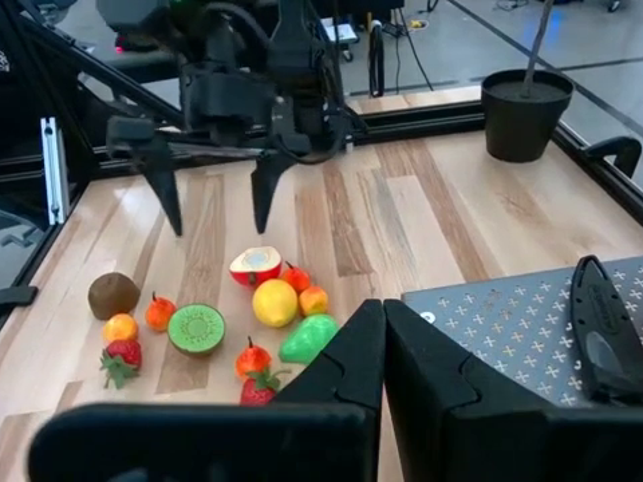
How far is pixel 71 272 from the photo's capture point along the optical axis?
1.760 ft

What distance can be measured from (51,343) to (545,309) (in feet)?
1.50

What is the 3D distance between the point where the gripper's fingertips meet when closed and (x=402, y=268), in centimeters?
37.8

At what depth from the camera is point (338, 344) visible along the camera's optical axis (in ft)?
0.25

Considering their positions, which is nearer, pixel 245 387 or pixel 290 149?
pixel 245 387

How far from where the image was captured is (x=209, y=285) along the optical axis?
492 mm

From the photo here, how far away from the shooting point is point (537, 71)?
603mm

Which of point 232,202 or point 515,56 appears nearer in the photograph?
point 232,202

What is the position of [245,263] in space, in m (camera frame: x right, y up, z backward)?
(-0.079, -0.023, -0.465)

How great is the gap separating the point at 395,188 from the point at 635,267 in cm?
36.1

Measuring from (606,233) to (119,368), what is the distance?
535mm

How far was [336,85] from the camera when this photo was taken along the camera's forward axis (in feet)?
2.16

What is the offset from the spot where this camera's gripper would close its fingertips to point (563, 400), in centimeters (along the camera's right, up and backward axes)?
(10.3, -5.9, -9.7)

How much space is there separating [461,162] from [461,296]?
42.0 centimetres

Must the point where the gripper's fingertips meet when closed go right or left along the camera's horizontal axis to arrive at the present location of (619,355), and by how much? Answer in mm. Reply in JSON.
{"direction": "right", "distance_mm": 132}

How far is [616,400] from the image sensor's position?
19.2cm

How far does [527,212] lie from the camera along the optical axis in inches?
20.95

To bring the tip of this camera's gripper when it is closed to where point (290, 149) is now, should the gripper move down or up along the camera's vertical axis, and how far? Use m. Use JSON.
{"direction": "up", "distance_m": 0.108}

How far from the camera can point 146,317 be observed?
1.455ft

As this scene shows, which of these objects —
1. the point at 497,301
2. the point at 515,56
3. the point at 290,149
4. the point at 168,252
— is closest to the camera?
the point at 497,301

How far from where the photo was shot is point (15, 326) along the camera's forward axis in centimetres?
47.4

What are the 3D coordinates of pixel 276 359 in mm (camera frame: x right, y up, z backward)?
(-41, -110, -406)

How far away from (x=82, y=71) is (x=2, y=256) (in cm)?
170.0

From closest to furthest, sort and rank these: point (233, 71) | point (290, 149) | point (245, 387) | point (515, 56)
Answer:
1. point (245, 387)
2. point (233, 71)
3. point (290, 149)
4. point (515, 56)

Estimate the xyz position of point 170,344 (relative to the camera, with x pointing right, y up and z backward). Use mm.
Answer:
(-148, -102, -434)

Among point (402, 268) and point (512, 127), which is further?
point (512, 127)

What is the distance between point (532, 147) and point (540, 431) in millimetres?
646
